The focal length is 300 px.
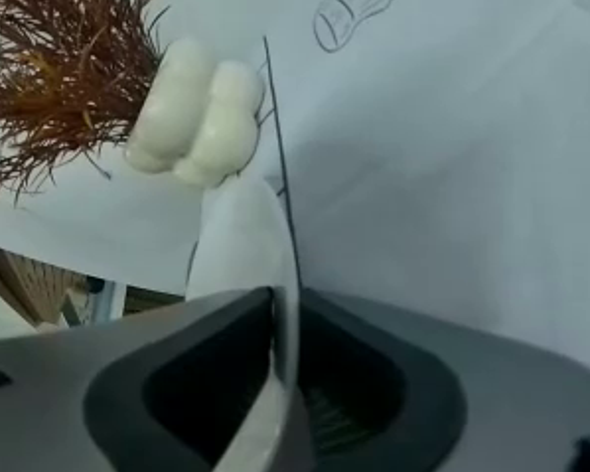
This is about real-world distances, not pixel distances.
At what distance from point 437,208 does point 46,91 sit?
195 mm

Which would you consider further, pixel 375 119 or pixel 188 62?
pixel 188 62

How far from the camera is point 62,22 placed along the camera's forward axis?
10.1 cm

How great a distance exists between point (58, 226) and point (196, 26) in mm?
426

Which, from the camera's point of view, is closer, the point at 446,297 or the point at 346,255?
the point at 446,297

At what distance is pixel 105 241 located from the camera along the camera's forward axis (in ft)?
1.721

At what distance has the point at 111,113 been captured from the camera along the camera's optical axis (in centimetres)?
14.9

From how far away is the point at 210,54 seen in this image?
0.164 meters

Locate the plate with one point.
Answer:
(247,249)

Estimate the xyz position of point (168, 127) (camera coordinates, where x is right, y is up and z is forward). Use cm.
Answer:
(-7.4, 5.9, 15.5)

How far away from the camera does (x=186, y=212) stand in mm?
618

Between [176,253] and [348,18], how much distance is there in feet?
1.784

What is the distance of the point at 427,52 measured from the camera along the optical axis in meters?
0.092

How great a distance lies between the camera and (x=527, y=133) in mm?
64

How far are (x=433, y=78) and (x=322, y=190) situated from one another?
0.209ft

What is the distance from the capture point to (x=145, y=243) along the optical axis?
0.546 m

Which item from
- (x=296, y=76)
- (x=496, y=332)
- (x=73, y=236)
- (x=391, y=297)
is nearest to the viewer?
(x=496, y=332)

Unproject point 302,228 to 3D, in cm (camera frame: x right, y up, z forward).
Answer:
(0.4, 0.3, 13.7)
